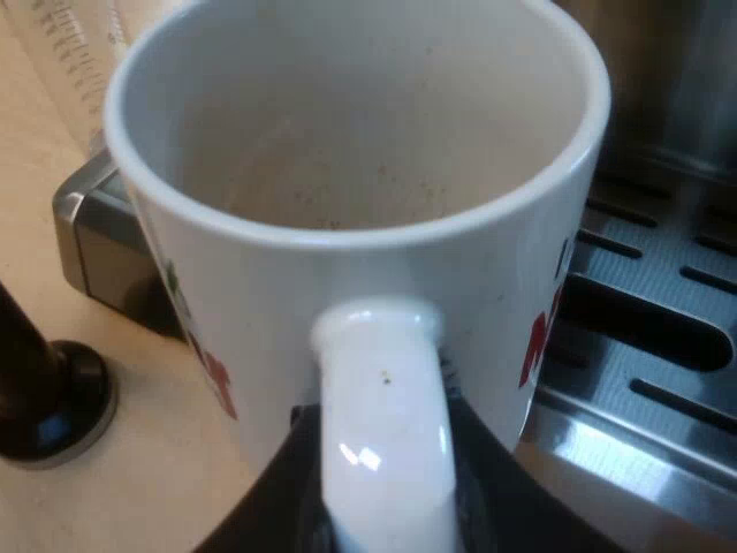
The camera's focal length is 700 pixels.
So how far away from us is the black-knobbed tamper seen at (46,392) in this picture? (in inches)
10.0 in.
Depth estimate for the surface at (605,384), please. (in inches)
Around 7.9 in.
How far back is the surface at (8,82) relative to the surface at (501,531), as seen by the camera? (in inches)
It's 14.2 in farther away.
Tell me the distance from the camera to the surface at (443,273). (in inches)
About 4.0 in from the camera.
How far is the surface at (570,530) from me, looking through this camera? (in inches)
It's 2.8 in away.
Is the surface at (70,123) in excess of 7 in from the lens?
yes
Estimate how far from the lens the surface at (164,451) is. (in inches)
Approximately 10.2 in.
